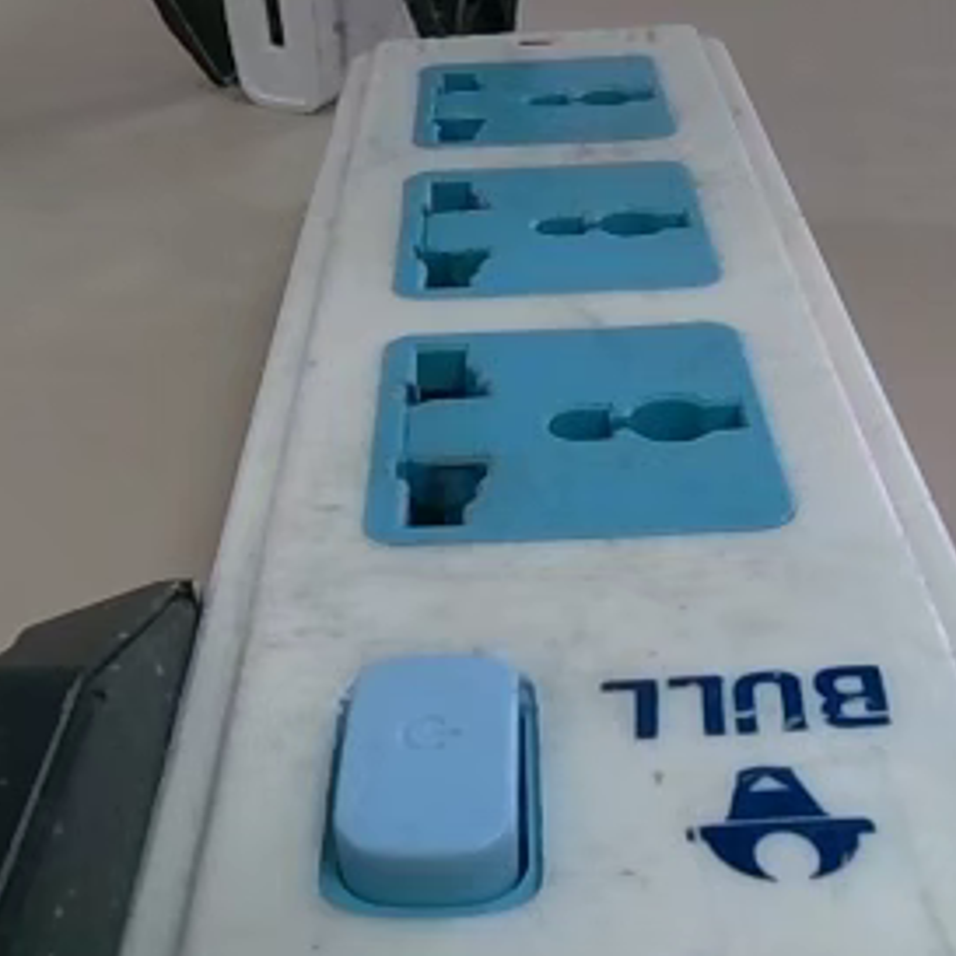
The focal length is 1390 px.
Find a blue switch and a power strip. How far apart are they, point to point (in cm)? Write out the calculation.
Blue switch: pixel (432, 814), depth ~ 7.5 cm
Power strip: pixel (628, 943), depth ~ 7.2 cm
Gap across the image ~ 1.2 cm
Depth gap = 7.5 - 7.2 = 0.3 cm
Straight-line distance = sqrt(gap across the image**2 + depth gap**2) = sqrt(1.2**2 + 0.3**2) = 1.2 cm
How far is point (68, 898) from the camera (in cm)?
6.8
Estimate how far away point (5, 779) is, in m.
0.070
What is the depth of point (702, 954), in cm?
7.1
